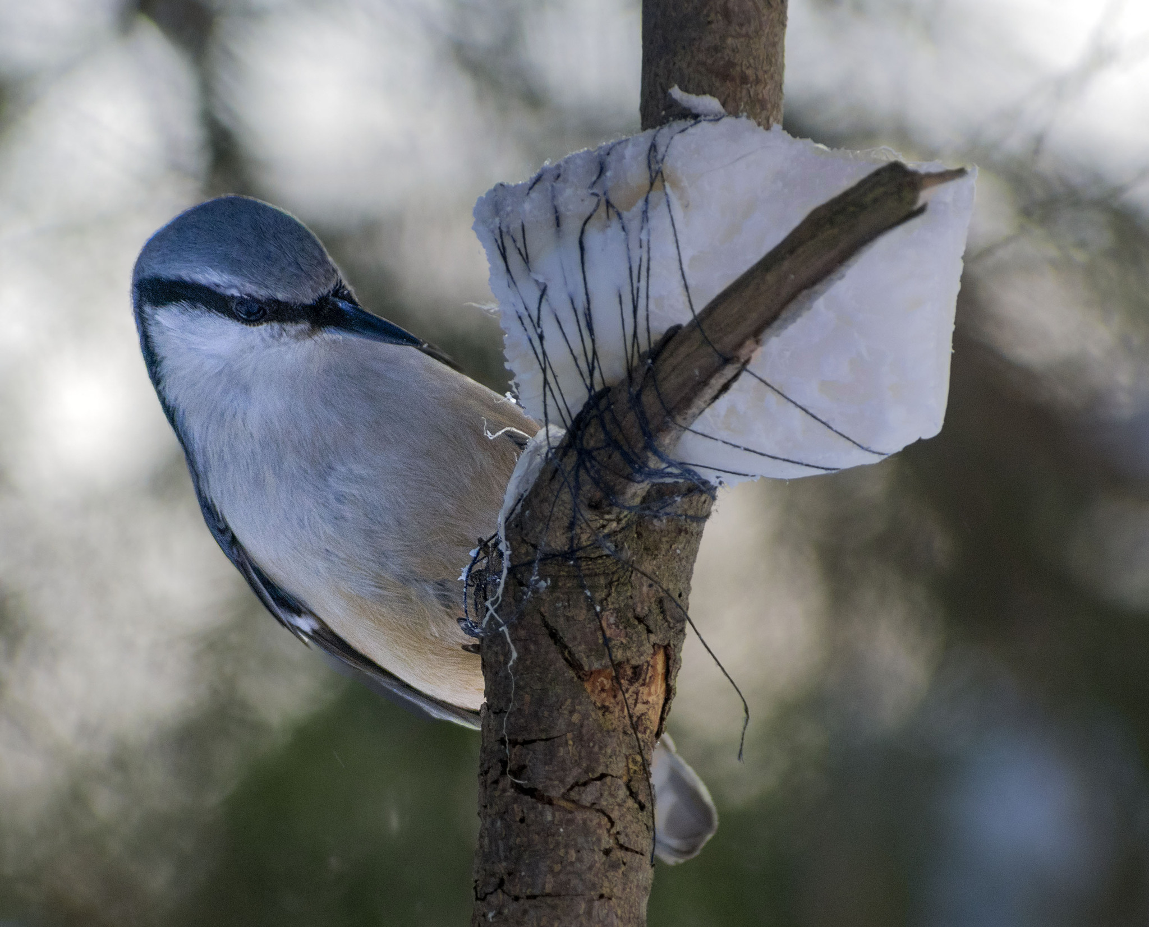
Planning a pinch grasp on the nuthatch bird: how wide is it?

About 57 mm across.

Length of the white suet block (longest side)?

I make the white suet block about 66 mm.

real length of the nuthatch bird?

Looks like 156 mm.

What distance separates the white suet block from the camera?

Somewhere near 187 mm.

